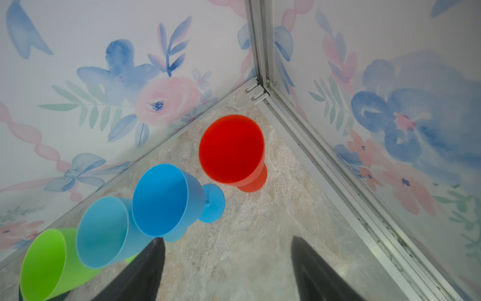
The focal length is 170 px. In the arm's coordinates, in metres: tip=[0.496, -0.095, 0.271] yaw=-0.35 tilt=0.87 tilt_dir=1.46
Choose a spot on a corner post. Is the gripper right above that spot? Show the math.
Corner post: at (259, 52)
Spot straight below the gripper: (262, 227)
Error right in the image ≈ 0.027 m
Error up in the image ≈ 0.325 m
Image right, in the arm's axes = (cos(yaw), sin(yaw)) = (cos(-0.35), sin(-0.35)) = (0.939, -0.343)
Image up, in the arm's axes = (-sin(yaw), cos(yaw)) = (0.343, 0.939)
Move = error right × image right + error up × image up = 0.027 × (0.939, -0.343) + 0.325 × (0.343, 0.939) = (0.137, 0.296) m
Target = tip + move = (0.496, -0.095) + (0.137, 0.296) = (0.633, 0.201) m
Distance to move = √(0.137² + 0.296²) = 0.326 m
Lined up (within 0.02 m)? 0.326 ≥ 0.02, so no
